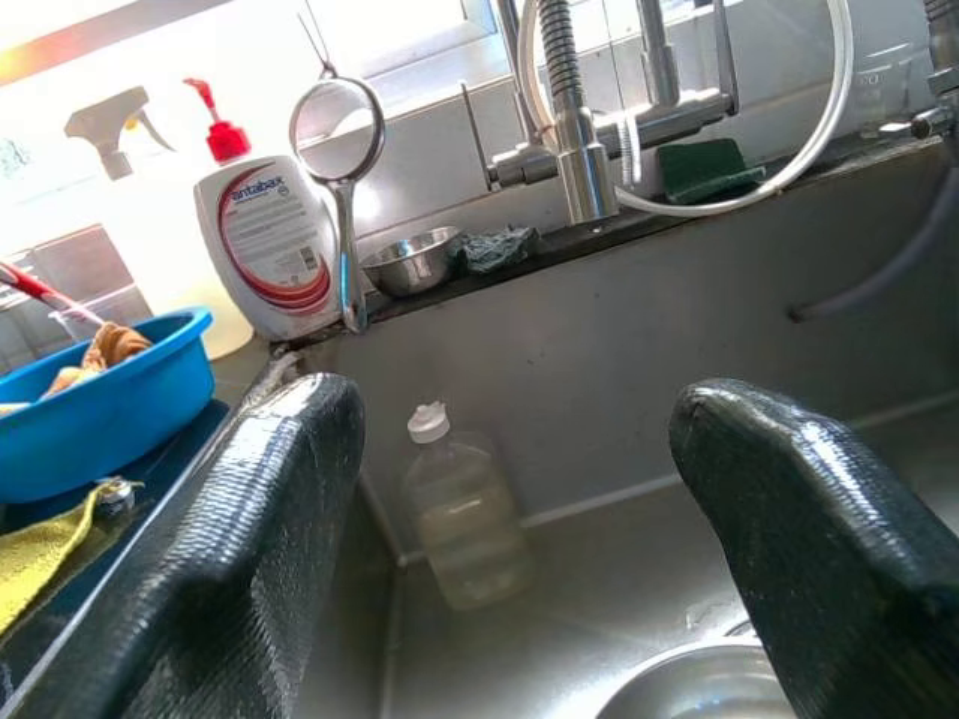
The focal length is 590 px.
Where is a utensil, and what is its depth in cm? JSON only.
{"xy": [408, 268], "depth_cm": 44.6}
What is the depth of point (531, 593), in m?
0.470
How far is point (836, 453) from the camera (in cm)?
6.7
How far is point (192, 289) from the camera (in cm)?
46.0
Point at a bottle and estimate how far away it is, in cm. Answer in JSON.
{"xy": [457, 495], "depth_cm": 44.3}
